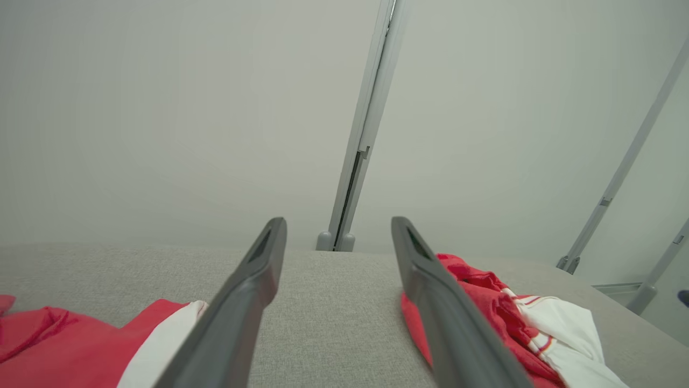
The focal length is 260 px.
depth to point x=110, y=332 (millimeters): 179
farther item, point x=639, y=111 vs point x=379, y=171: point x=639, y=111
closer: point x=462, y=335 or point x=533, y=256: point x=462, y=335
closer to viewer point x=513, y=327 vs point x=486, y=167: point x=513, y=327
